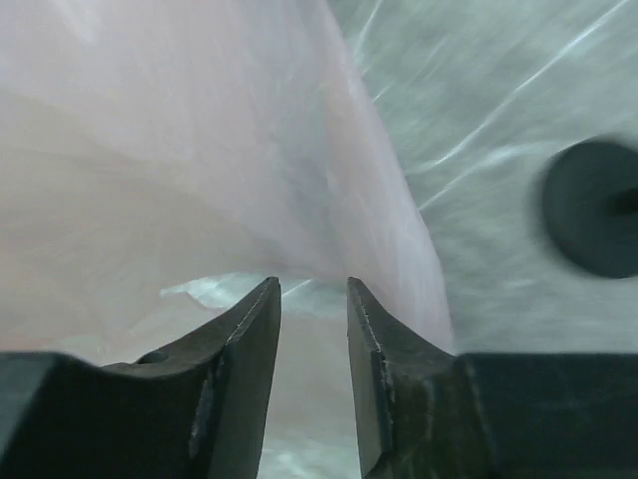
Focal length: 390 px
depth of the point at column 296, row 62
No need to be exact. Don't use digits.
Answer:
Thirty-three centimetres.
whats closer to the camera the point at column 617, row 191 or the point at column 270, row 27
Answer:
The point at column 617, row 191.
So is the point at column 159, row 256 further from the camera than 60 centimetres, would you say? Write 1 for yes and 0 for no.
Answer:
0
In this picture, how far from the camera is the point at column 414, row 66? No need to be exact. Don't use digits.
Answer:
Thirty-two centimetres.
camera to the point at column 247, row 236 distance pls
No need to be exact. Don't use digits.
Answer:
Thirty-two centimetres.
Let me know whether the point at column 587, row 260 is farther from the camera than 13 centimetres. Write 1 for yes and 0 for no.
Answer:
1
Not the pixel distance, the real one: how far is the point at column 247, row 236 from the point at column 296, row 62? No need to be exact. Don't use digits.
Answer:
Fifteen centimetres.
